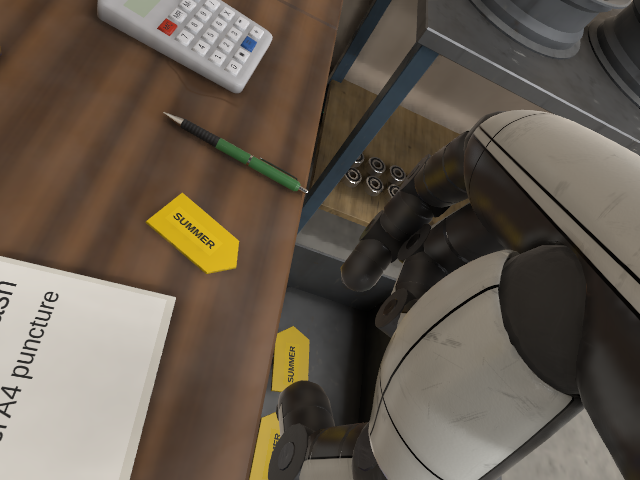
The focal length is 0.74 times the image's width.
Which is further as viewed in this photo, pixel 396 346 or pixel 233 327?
pixel 233 327

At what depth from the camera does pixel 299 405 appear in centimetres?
19.0

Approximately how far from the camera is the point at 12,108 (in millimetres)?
360

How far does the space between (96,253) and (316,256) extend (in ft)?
0.720

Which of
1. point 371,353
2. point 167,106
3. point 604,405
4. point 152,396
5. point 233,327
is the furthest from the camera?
point 371,353

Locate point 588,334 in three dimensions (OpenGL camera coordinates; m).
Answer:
(0.049, -0.017, -0.086)

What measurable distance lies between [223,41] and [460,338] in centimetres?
44.0

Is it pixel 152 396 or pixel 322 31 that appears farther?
pixel 322 31

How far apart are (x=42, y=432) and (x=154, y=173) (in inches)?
7.89

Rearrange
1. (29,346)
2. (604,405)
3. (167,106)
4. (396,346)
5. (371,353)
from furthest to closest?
(371,353) → (167,106) → (29,346) → (396,346) → (604,405)

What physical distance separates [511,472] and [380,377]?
1.562 metres

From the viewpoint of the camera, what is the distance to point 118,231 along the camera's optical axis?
1.144 feet

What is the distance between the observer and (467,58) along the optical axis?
2.884ft

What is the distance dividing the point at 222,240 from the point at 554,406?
309 millimetres

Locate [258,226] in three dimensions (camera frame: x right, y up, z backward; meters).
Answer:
(-0.052, 0.011, -0.401)

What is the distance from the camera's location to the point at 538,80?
3.025ft

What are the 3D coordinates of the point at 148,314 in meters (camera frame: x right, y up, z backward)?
(-0.115, -0.050, -0.320)

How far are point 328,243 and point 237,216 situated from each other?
1153mm

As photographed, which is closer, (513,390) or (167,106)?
(513,390)

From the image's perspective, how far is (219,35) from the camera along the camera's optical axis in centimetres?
47.0

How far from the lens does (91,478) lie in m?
0.266

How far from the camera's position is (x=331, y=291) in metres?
0.551

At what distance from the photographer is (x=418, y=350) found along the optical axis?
4.32 inches
